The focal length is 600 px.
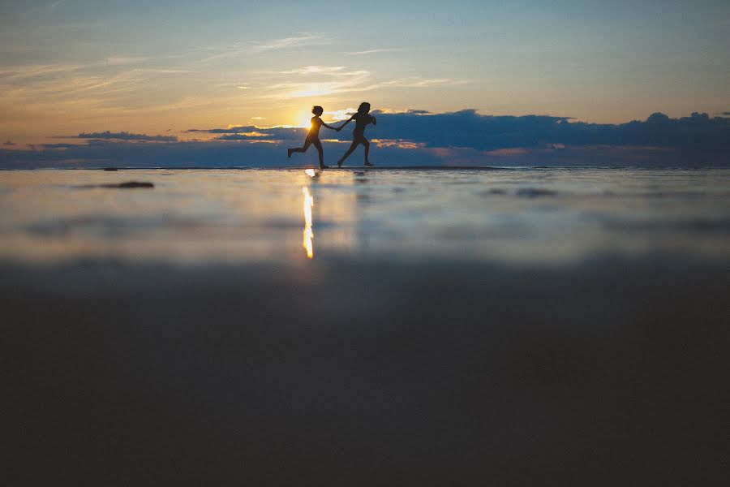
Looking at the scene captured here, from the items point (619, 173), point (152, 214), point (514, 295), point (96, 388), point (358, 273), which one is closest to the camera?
point (96, 388)

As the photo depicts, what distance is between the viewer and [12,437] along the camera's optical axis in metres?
1.76

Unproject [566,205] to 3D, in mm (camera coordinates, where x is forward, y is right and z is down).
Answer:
(9883, 3302, -618)

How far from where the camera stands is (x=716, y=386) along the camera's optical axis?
2107 mm

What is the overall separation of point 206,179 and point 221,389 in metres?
20.5

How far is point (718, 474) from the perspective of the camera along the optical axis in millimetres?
1606

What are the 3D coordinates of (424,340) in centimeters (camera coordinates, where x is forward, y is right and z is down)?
(261, 26, 42)

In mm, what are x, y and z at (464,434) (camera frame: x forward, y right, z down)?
(1795, 296, 568)

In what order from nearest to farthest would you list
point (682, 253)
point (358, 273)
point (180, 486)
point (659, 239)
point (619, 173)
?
1. point (180, 486)
2. point (358, 273)
3. point (682, 253)
4. point (659, 239)
5. point (619, 173)

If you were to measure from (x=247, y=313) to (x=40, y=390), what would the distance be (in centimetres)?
112

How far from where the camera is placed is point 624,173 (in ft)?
95.5

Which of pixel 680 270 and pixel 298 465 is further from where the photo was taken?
pixel 680 270

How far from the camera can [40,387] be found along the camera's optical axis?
2.10m

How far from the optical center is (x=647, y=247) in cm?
543

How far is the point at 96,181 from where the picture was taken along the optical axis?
20.9 meters

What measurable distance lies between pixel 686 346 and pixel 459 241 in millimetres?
3227

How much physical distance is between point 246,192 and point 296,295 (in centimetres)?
1088

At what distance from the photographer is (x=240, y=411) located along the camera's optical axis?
192cm

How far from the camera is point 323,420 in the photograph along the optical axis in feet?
6.16

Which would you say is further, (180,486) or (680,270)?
(680,270)

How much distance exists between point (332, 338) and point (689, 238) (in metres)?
4.75

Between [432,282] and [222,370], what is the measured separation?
1.85 m

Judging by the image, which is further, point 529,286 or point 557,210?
point 557,210
